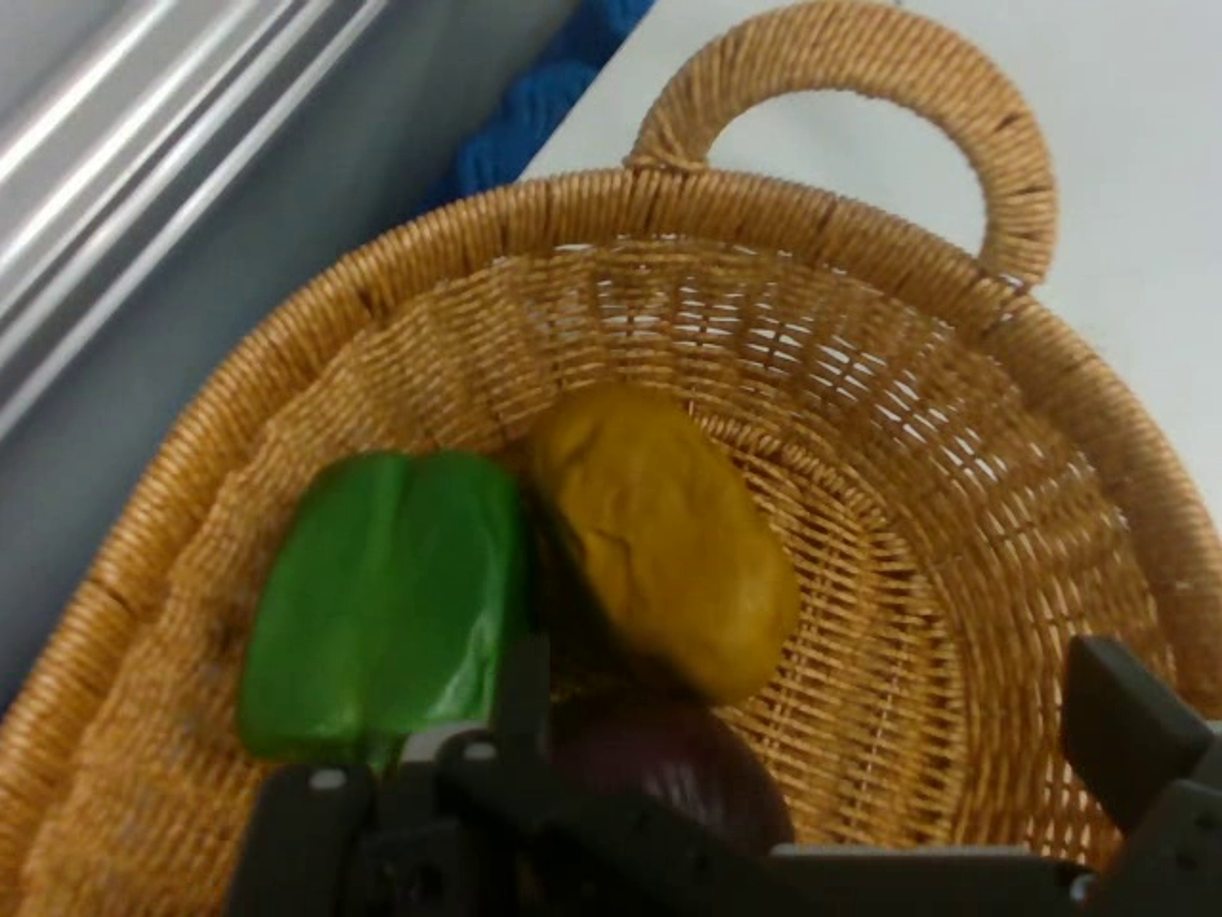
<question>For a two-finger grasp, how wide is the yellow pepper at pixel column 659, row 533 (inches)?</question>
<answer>1.9</answer>
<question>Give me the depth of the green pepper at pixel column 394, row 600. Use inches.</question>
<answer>10.7</answer>
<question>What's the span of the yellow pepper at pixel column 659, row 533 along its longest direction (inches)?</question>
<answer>3.6</answer>
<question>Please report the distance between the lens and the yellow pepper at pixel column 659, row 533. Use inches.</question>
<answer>11.4</answer>
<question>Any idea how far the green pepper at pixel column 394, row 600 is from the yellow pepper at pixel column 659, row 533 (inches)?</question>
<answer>2.6</answer>
